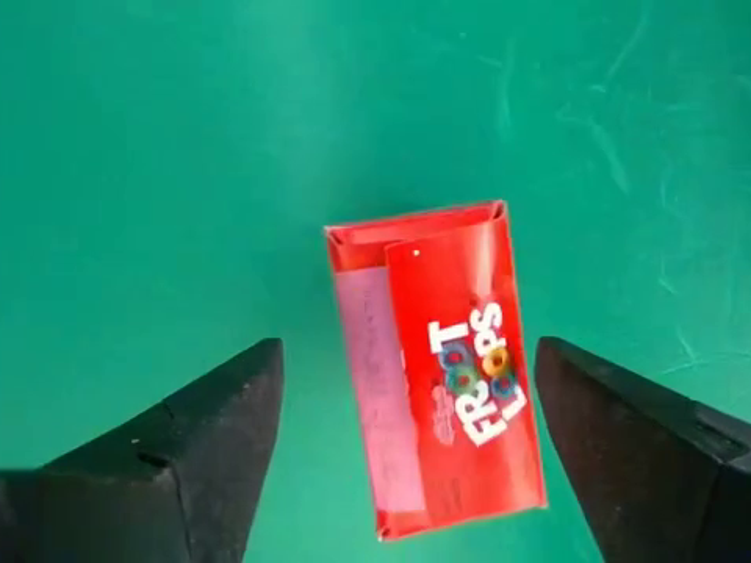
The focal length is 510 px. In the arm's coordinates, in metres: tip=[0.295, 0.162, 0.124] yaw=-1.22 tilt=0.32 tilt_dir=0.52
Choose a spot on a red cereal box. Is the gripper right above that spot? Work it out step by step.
Red cereal box: at (424, 271)
Going straight down, the gripper lands at: (424, 361)
Error right in the picture ≈ 0.000 m
Error up in the picture ≈ 0.020 m
Picture right, in the arm's axes = (cos(yaw), sin(yaw)) = (cos(-1.22), sin(-1.22)) = (0.344, -0.939)
Picture up, in the arm's axes = (-sin(yaw), cos(yaw)) = (0.939, 0.344)
Move = error right × picture right + error up × picture up = 0.000 × (0.344, -0.939) + 0.020 × (0.939, 0.344) = (0.019, 0.007) m
New position = tip + move = (0.295, 0.162) + (0.019, 0.007) = (0.314, 0.169) m
Distance to move = √(0.019² + 0.007²) = 0.02025 m
Lined up (within 0.02 m)? 0.02025 ≥ 0.02, so no
